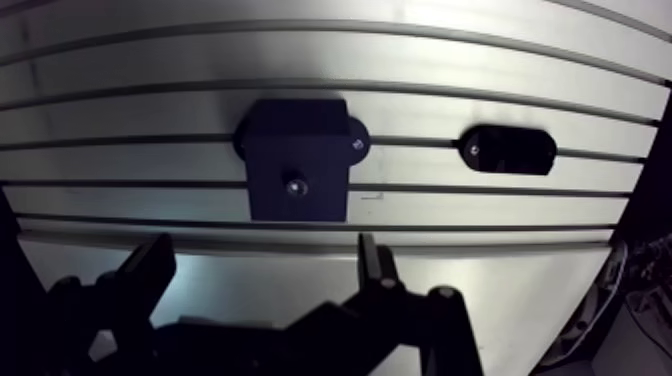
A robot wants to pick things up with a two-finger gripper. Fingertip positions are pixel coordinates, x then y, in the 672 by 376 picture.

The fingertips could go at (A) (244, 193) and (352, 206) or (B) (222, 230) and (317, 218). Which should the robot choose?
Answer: A

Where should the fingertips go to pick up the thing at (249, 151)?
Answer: [[241, 162], [357, 165]]

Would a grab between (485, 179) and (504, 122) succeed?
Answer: Yes

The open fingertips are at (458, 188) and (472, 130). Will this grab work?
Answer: No

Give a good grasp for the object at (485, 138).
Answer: [[509, 177], [513, 112]]

